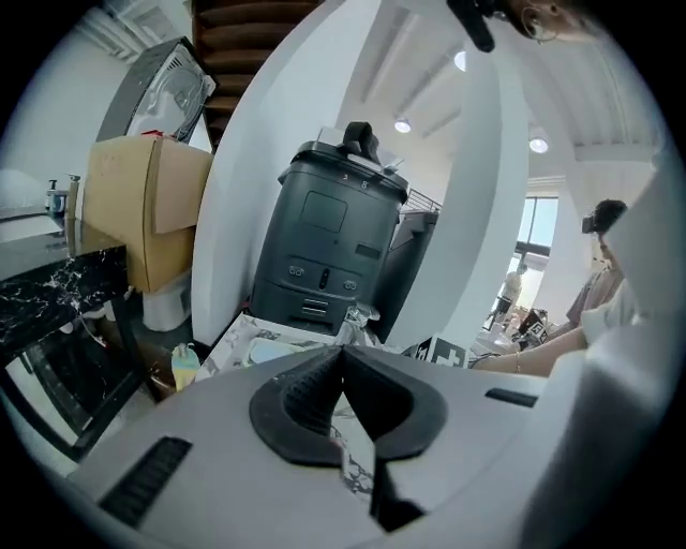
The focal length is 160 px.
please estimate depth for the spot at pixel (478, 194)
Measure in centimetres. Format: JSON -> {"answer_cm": 38.9}
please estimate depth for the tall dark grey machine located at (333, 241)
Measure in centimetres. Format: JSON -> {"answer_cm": 61.6}
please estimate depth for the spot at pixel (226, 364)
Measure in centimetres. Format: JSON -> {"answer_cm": 20.0}
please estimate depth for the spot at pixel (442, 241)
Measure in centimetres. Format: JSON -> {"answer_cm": 52.7}
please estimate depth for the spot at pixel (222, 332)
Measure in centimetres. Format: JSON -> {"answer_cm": 66.6}
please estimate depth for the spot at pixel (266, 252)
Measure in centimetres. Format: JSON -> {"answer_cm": 62.3}
